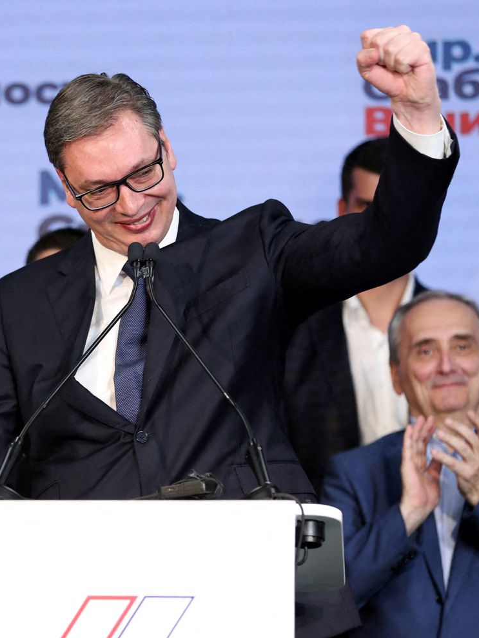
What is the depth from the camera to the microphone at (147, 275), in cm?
389.5
